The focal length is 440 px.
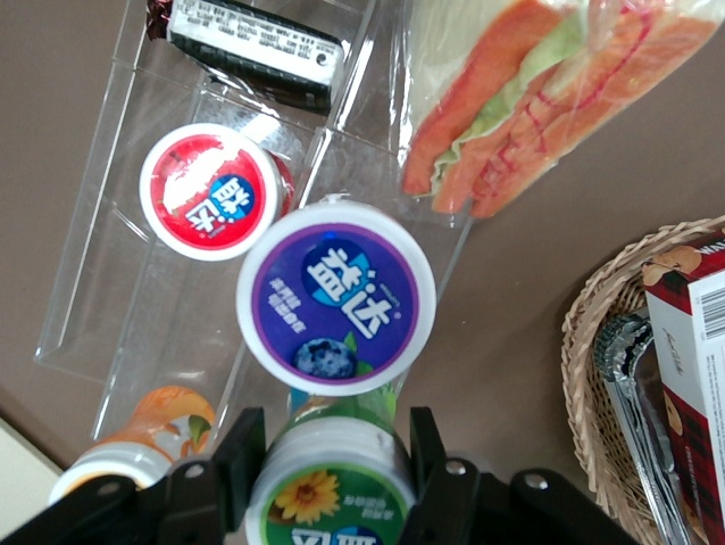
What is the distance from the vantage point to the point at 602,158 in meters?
0.336

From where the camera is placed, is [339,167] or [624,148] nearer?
[339,167]

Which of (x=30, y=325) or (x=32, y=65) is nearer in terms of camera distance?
(x=32, y=65)

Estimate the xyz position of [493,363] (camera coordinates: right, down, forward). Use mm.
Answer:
(111, 77, 368)

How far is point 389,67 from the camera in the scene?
0.212 metres

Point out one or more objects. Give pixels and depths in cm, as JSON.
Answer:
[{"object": "green gum", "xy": [327, 482], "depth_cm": 12.8}]

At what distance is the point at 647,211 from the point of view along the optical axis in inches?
13.54

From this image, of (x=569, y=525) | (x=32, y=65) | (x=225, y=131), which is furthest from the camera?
(x=32, y=65)

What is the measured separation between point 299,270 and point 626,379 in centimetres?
27.3

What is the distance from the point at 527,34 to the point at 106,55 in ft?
1.102

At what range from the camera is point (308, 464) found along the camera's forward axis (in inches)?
5.01

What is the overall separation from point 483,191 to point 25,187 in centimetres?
35.0

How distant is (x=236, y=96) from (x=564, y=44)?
27.9cm

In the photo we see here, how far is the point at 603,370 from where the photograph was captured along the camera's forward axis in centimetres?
29.7

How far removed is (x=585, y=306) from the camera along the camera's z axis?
0.335 m

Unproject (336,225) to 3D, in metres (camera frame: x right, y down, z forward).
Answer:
(-0.007, -0.012, 0.115)

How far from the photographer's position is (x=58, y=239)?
34.5 cm

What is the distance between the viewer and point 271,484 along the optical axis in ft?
0.418
